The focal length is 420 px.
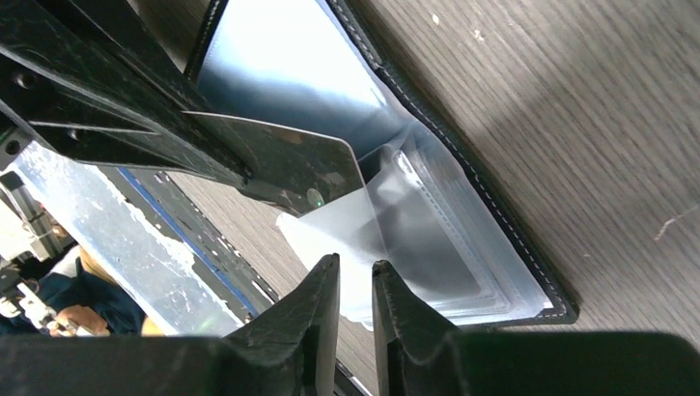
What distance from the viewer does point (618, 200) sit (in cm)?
10.2

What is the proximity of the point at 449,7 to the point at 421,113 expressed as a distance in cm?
2.8

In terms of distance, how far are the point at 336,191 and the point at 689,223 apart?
97 mm

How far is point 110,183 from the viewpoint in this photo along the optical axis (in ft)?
1.24

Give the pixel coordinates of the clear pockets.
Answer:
(441, 240)

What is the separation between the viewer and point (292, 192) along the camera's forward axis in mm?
161

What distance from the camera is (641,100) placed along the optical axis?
0.286 ft

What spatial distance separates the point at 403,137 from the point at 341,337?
187 millimetres

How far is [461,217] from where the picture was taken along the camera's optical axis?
0.12m

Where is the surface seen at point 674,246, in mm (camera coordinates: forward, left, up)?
(100, -80, -12)

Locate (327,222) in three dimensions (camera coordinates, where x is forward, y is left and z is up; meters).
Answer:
(0.156, 0.008, -0.009)

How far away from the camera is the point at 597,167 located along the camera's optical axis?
0.10m

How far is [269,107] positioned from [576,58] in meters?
0.10

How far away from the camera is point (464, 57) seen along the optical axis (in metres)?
0.11

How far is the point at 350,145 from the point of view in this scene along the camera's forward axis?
13.8 cm

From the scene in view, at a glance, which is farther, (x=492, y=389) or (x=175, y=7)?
(x=175, y=7)

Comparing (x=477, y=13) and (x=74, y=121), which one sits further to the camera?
(x=74, y=121)

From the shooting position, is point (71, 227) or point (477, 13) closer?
point (477, 13)
